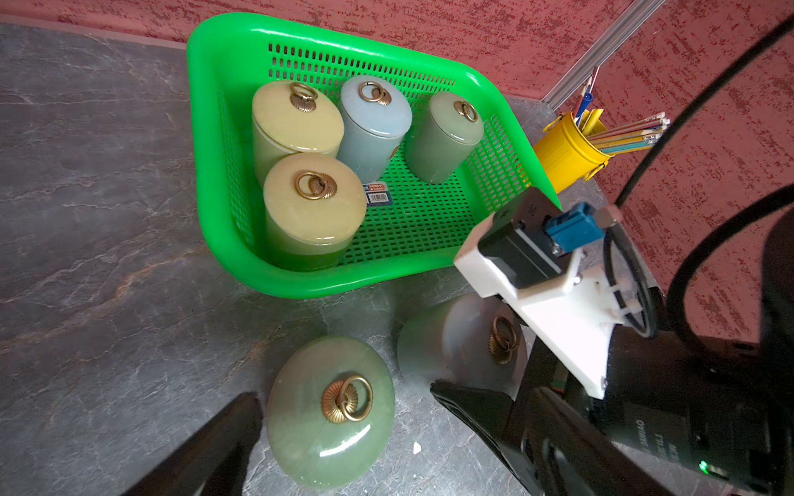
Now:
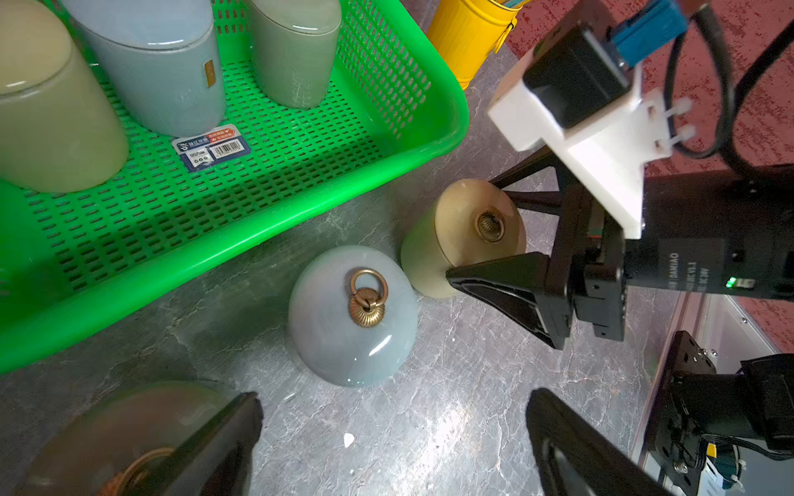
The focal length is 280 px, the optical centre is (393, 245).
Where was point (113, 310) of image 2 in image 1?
[351, 283]
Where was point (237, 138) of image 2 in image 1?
[385, 192]
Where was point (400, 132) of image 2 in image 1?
hidden
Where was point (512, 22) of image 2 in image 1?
[604, 163]
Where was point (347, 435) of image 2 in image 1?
[416, 444]
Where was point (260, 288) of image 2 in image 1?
[379, 302]
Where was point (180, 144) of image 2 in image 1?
hidden
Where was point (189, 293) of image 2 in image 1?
hidden
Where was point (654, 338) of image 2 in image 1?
[704, 489]
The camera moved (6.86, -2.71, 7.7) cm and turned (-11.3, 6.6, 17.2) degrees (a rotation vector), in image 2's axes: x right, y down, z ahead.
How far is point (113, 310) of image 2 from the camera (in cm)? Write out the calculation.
Same point in image 1: (351, 283)
Lens distortion: small
Corrected for the turn = (351, 283) rotated by (11.3, -6.6, -17.2) degrees = (323, 244)
Shift in x = 323 - 113 = 210 px
Pixels from centre = 323 - 393 = -70 px
Depth = (focal length * move right - pixels from centre * move ahead) / shift = (280 * 6.86 - (-70) * 7.7) / 210 = (1920.8 - (-539)) / 210 = 2459.8 / 210 = 11.7 cm
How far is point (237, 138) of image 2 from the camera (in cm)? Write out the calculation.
Same point in image 1: (385, 192)
Lens distortion: small
Corrected for the turn = (385, 192) rotated by (11.3, -6.6, -17.2) degrees = (326, 142)
Shift in x = 326 - 237 = 89 px
Pixels from centre = 326 - 393 = -67 px
Depth = (focal length * move right - pixels from centre * move ahead) / shift = (280 * 6.86 - (-67) * 7.7) / 89 = (1920.8 - (-515.9)) / 89 = 2436.7 / 89 = 27.4 cm
